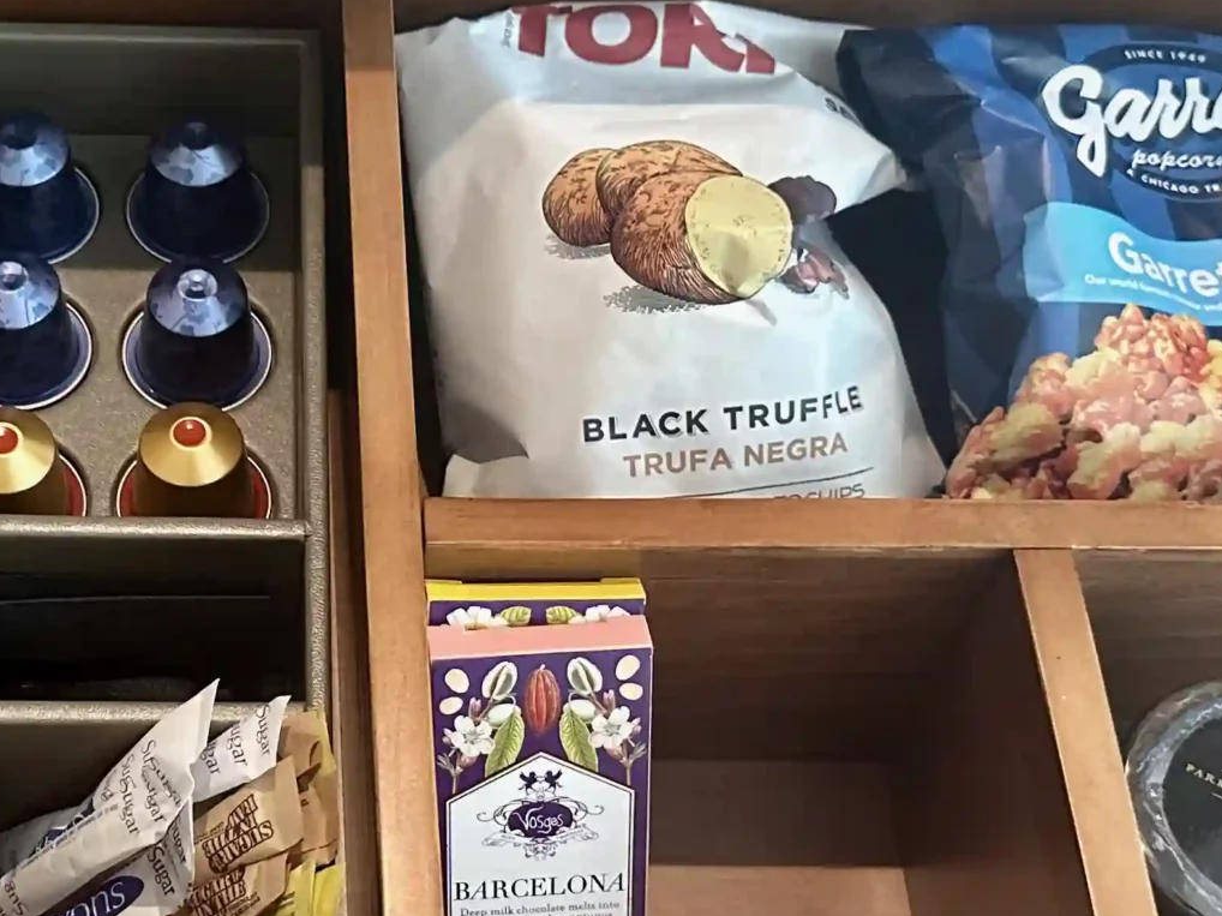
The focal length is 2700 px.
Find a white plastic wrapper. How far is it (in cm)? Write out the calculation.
Pixel: (651, 258)
Edges: (478, 25), (828, 492)
Size in pixels = sqrt((828 - 478)**2 + (492 - 25)**2) = 584 px
Physical size ~ 14.7 cm
Distance = focal length * physical size / size in pixels = 2700 * 14.7 / 584 = 68.0 cm
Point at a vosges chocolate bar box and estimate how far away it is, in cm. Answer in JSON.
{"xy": [543, 839], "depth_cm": 63.6}
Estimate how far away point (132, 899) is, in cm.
62.2
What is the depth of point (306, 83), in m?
0.715
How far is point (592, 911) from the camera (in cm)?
64.7
